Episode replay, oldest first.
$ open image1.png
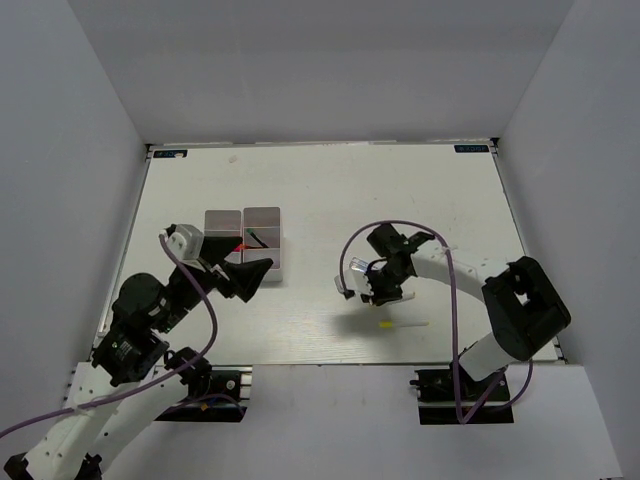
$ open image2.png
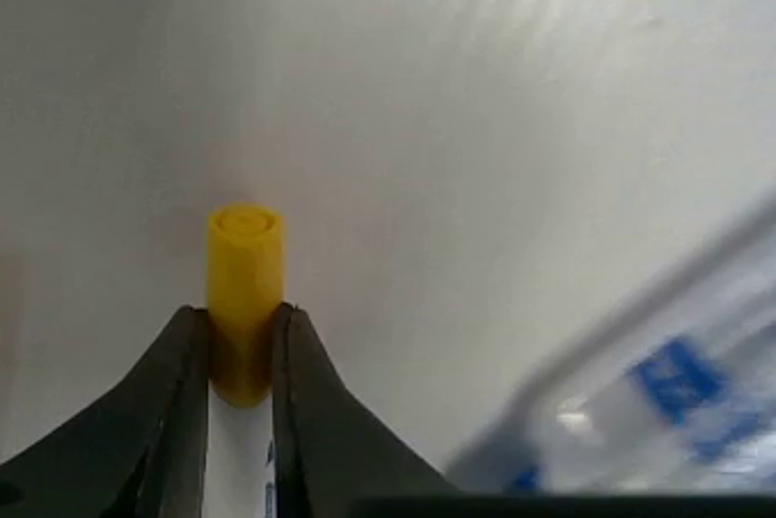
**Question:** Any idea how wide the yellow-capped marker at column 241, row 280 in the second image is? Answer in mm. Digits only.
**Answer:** 12

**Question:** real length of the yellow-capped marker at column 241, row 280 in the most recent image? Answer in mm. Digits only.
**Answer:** 34

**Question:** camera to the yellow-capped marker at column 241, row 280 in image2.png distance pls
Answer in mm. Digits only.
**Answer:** 138

